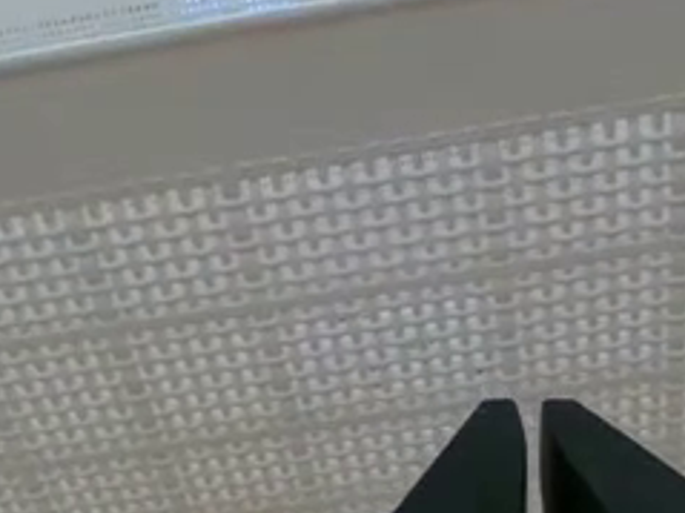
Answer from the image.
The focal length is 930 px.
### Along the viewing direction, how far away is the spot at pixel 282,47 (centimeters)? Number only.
14.4

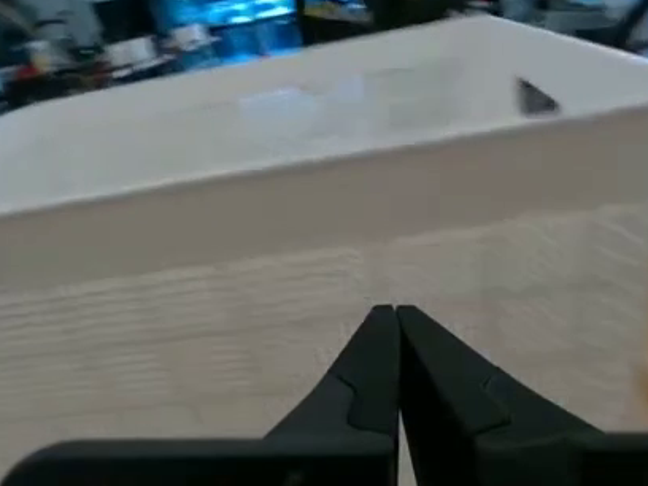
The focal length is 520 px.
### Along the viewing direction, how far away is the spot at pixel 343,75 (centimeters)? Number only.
38.8

